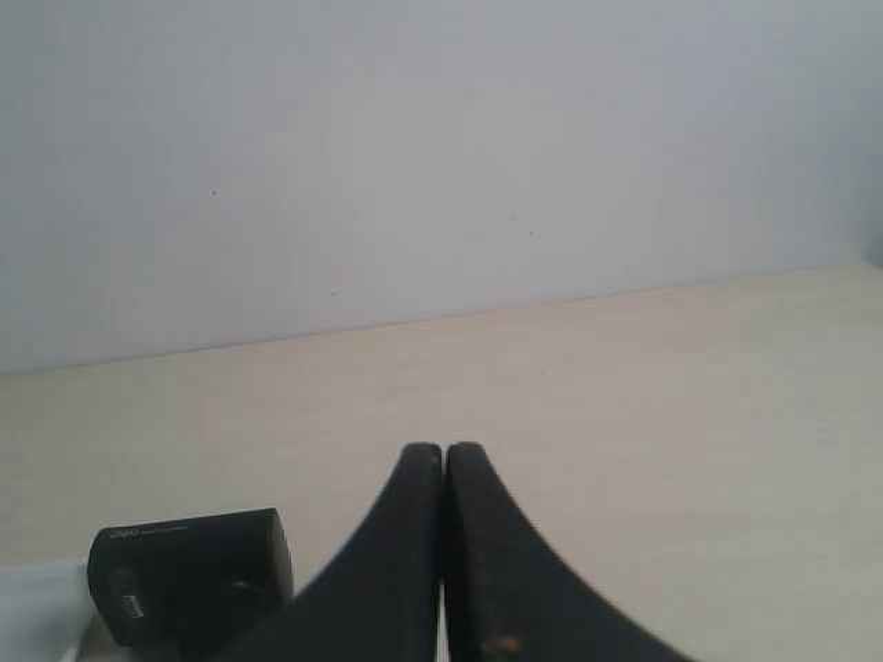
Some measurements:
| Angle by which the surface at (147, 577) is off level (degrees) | 77° |
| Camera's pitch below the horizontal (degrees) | 25° |
